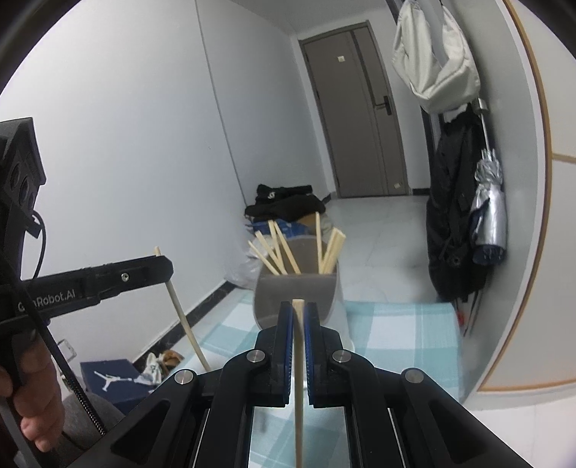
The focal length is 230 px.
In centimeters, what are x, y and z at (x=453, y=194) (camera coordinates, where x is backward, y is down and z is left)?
(-40.2, -9.0, -34.6)

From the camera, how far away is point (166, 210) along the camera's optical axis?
107.2cm

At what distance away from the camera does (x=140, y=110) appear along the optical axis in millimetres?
892

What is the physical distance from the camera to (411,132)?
2.009 metres

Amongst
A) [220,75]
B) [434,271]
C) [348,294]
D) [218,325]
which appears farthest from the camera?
[220,75]

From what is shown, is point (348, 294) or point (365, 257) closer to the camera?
point (348, 294)

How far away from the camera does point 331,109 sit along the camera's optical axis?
233.6 centimetres

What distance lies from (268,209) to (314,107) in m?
1.649

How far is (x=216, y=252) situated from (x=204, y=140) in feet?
2.204

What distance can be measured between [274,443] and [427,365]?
22.6cm

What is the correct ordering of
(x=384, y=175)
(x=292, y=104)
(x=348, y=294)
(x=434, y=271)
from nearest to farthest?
(x=434, y=271) → (x=348, y=294) → (x=292, y=104) → (x=384, y=175)

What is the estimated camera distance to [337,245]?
0.828ft

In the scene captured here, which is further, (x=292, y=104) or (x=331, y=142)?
(x=331, y=142)

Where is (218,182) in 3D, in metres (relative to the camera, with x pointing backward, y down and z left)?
(-1.364, -0.317, 0.422)

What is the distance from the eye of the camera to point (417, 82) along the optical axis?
36.5 cm

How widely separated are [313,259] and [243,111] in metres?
1.588

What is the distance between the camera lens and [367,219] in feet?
6.358

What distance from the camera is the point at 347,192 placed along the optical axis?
8.870 ft

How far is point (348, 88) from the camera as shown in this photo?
6.973 ft

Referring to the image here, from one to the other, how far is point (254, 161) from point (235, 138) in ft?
0.766

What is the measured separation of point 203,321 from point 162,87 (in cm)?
132.1

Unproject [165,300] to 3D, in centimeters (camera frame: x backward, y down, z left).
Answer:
(-105.1, 33.0, 63.0)

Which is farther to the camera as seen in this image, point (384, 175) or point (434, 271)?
point (384, 175)
